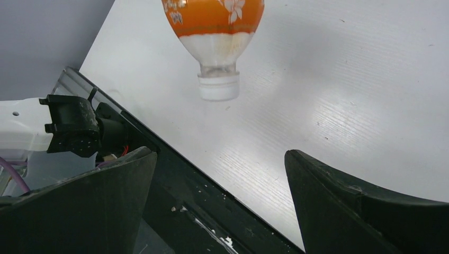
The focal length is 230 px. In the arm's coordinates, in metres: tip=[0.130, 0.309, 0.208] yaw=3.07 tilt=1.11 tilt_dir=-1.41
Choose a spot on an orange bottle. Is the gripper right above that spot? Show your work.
Orange bottle: at (214, 25)
Where the gripper would land: (280, 162)
Gap right in the image ~ 0.011 m, ignoring height (the point only appears left of the landing spot because of the viewpoint)
Gap up in the image ~ 0.072 m
Image right, in the arm's axes = (cos(yaw), sin(yaw)) = (cos(3.07), sin(3.07)) = (-0.997, 0.072)
Image up, in the arm's axes = (-sin(yaw), cos(yaw)) = (-0.072, -0.997)
Move = gap right * image right + gap up * image up = 0.011 * (-0.997, 0.072) + 0.072 * (-0.072, -0.997) = (-0.016, -0.071) m
Goal = tip + move = (0.130, 0.309) + (-0.016, -0.071) = (0.114, 0.238) m
Distance to move = sqrt((-0.016)**2 + (-0.071)**2) = 0.073 m
Lined up (within 0.02 m)? 0.073 >= 0.02, so no
